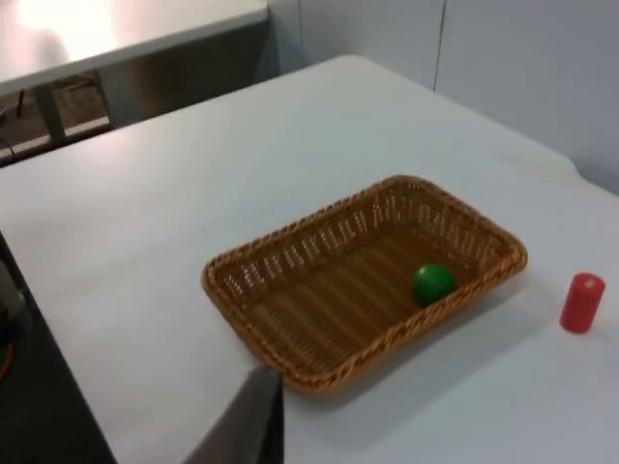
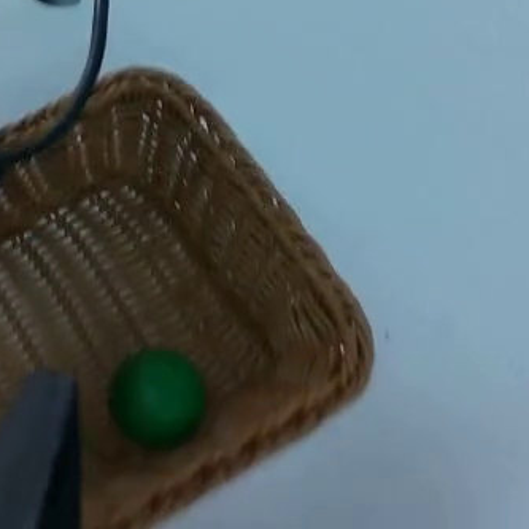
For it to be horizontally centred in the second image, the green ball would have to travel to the right.
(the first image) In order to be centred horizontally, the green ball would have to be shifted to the left.
